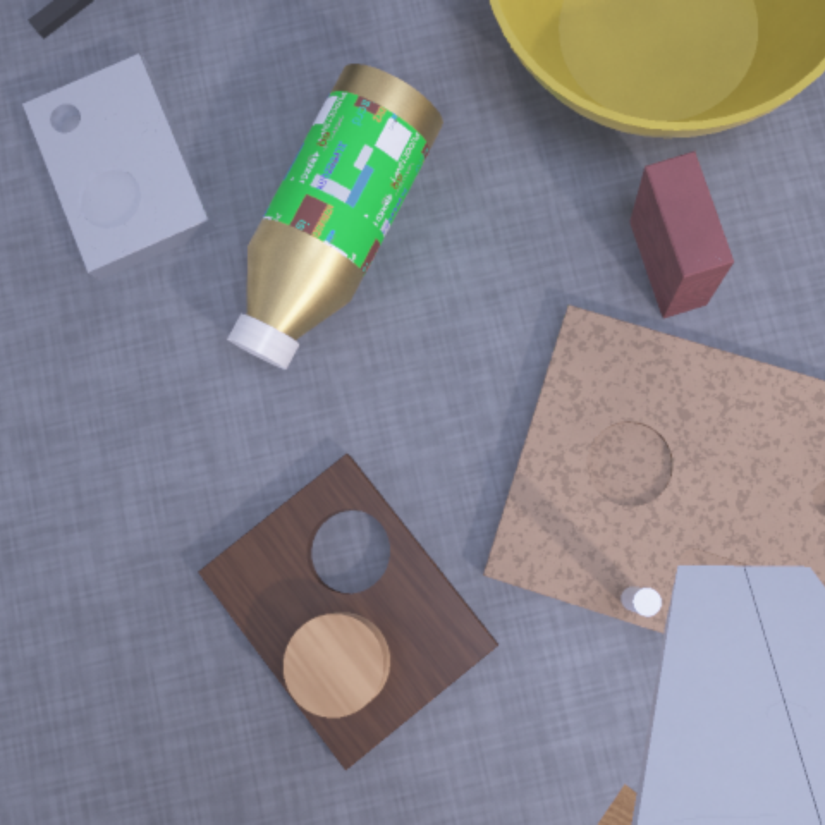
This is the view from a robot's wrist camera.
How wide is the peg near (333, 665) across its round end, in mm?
approx. 44 mm
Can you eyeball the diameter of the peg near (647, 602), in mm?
approx. 11 mm
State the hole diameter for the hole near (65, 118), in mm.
approx. 15 mm
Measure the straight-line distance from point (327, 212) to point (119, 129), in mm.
approx. 132 mm
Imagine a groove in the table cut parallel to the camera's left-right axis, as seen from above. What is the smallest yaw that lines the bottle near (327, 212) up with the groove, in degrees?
approx. 63°
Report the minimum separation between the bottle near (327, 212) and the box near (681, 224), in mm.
approx. 99 mm
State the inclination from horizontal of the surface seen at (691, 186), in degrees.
approx. 0°
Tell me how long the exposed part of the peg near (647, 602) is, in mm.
approx. 61 mm
